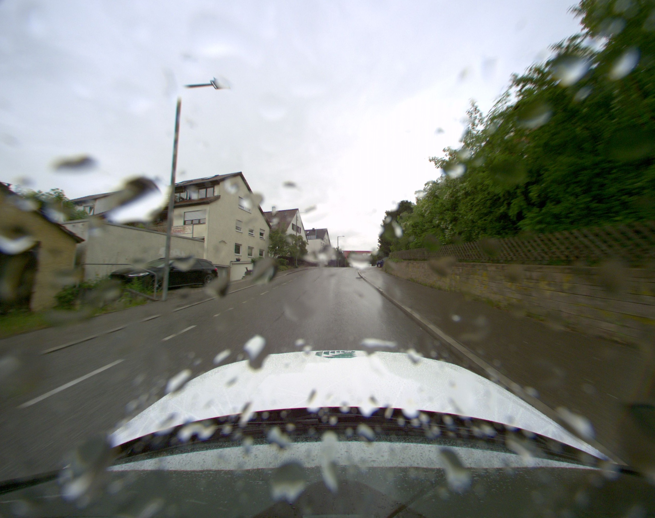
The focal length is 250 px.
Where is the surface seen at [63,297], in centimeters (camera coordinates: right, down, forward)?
(-948, 140, 866)

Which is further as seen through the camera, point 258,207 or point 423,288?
point 258,207

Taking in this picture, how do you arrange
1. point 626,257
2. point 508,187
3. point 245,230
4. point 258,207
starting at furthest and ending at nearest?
1. point 258,207
2. point 245,230
3. point 508,187
4. point 626,257

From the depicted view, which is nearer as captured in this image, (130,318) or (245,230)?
(130,318)

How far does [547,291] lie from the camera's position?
508cm

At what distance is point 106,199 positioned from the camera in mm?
28548

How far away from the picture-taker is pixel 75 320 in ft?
19.5

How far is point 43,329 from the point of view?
17.3ft

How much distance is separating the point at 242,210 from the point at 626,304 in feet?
96.3

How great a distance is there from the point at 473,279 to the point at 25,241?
1451 cm

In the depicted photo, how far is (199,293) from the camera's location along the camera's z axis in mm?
10624

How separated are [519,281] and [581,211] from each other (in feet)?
6.30

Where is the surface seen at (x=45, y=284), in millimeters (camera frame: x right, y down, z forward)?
(-9794, 895, 8381)

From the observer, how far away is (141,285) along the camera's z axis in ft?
31.5

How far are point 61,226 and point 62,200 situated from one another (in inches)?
471

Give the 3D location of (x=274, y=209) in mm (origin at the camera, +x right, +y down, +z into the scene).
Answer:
(-11546, -9351, 48648)

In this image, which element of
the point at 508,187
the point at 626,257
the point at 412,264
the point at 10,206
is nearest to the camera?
the point at 626,257

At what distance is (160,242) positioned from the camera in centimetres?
1254

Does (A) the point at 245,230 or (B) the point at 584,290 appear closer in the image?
(B) the point at 584,290

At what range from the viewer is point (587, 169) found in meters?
5.04

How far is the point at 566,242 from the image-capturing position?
4.86 m

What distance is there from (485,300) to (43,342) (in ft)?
33.3

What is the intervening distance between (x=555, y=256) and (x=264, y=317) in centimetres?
677
